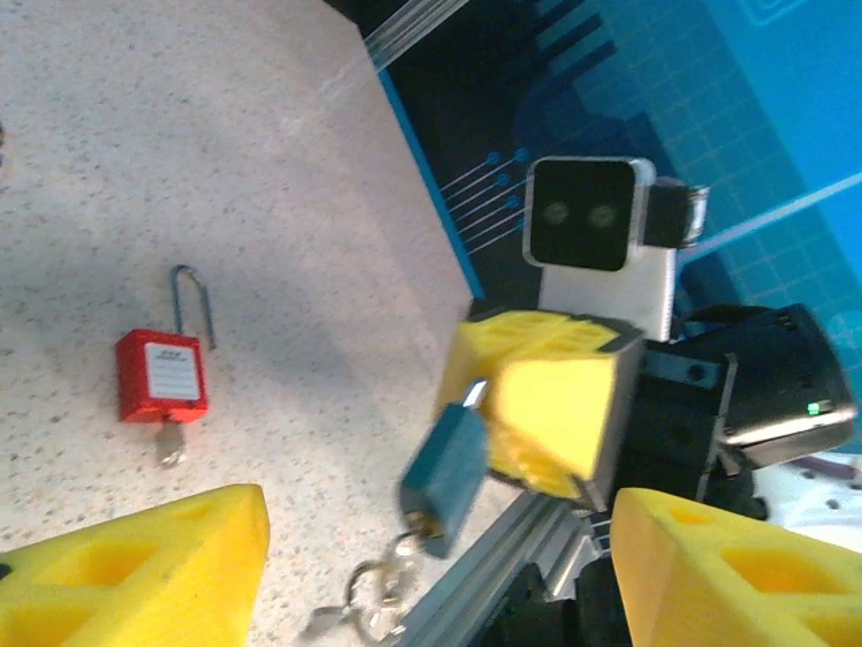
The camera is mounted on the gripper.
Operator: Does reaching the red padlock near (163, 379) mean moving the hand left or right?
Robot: left
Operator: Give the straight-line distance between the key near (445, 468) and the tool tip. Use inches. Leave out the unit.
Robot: 0.6
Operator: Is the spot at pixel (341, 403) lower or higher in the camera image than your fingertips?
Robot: higher
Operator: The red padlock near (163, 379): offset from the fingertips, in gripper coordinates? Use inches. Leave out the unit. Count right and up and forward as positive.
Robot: [-5.6, -3.0, 6.2]
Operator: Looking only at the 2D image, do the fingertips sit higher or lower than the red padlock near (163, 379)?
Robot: lower
